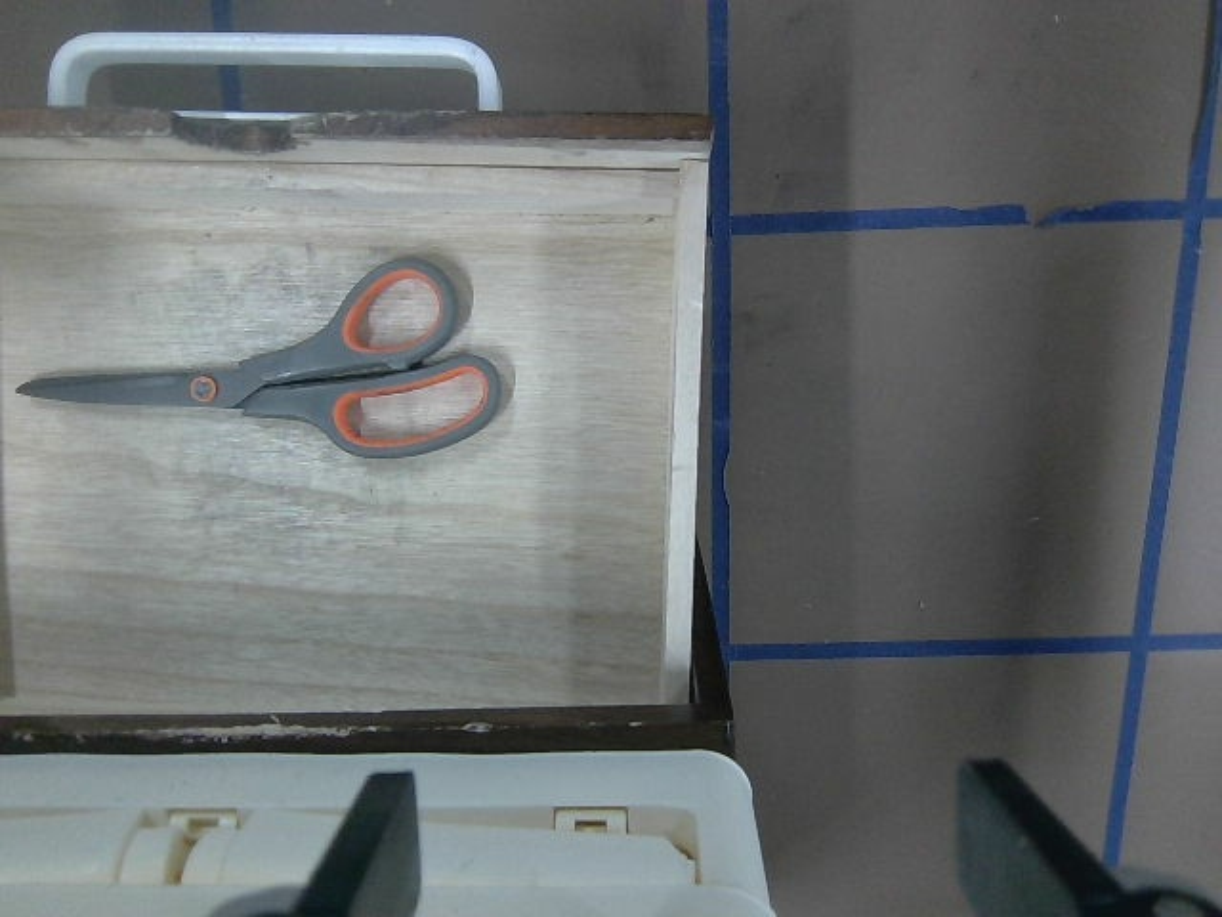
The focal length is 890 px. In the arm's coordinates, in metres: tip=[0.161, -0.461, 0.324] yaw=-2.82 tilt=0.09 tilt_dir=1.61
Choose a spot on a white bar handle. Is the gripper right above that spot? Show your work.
White bar handle: at (90, 52)
Going straight down, the gripper lands at: (661, 518)
Gap right in the image ≈ -0.202 m
Gap up in the image ≈ 0.177 m
Image right, in the arm's axes = (cos(yaw), sin(yaw)) = (cos(-2.82), sin(-2.82)) = (-0.949, -0.316)
Image up, in the arm's axes = (-sin(yaw), cos(yaw)) = (0.316, -0.949)
Move = gap right × image right + gap up × image up = -0.202 × (-0.949, -0.316) + 0.177 × (0.316, -0.949) = (0.248, -0.104) m
Goal = tip + move = (0.161, -0.461) + (0.248, -0.104) = (0.409, -0.565) m
Distance to move = √(0.248² + (-0.104)²) = 0.269 m
Lined up (within 0.02 m)? 0.269 ≥ 0.02, so no
